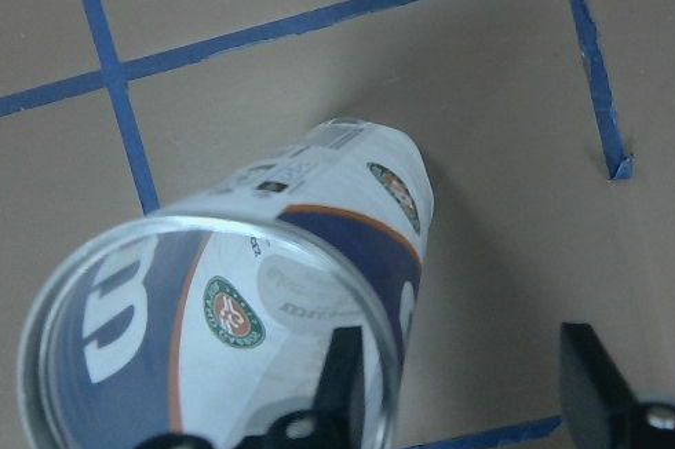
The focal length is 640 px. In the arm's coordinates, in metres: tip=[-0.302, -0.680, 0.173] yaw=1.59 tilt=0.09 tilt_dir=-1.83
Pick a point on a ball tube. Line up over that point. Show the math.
Ball tube: at (313, 214)
Going straight down, the gripper lands at: (465, 217)
Error right in the picture: about -0.041 m
Error up in the picture: about 0.034 m
Picture right, in the arm's axes = (cos(yaw), sin(yaw)) = (cos(1.59), sin(1.59)) = (-0.019, 1.000)
Picture up, in the arm's axes = (-sin(yaw), cos(yaw)) = (-1.000, -0.019)
Move = error right * picture right + error up * picture up = -0.041 * (-0.019, 1.000) + 0.034 * (-1.000, -0.019) = (-0.033, -0.042) m
Goal = tip + move = (-0.302, -0.680) + (-0.033, -0.042) = (-0.335, -0.722) m
Distance to move = sqrt((-0.033)^2 + (-0.042)^2) = 0.053 m
Lined up already (within 0.02 m)? 0.053 >= 0.02, so no
